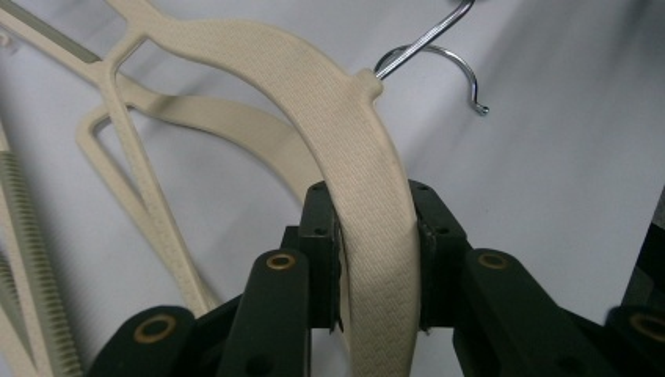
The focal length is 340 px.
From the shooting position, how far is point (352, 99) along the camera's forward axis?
0.077 meters

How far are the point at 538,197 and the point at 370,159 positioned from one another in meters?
0.096

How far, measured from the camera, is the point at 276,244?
12.6 cm

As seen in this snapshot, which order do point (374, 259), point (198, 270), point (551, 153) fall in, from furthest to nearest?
point (551, 153) → point (198, 270) → point (374, 259)

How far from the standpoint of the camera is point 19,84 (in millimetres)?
154

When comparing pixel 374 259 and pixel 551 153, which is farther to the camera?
pixel 551 153

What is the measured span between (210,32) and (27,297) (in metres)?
0.111

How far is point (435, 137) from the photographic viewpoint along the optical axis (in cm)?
14.4

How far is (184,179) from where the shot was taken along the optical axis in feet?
0.449

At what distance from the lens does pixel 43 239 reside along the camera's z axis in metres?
0.128

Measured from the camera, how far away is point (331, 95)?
78 millimetres

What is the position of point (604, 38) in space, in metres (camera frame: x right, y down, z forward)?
(0.131, -0.072, 0.163)

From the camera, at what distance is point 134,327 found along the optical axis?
0.174 ft

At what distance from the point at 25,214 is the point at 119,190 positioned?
3.6 centimetres

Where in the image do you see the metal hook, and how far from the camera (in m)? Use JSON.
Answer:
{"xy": [419, 44], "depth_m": 0.162}

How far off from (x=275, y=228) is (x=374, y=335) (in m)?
0.068

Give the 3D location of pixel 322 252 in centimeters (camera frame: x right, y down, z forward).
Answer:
(-0.2, 1.3, 6.8)

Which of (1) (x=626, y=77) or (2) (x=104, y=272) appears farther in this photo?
(1) (x=626, y=77)
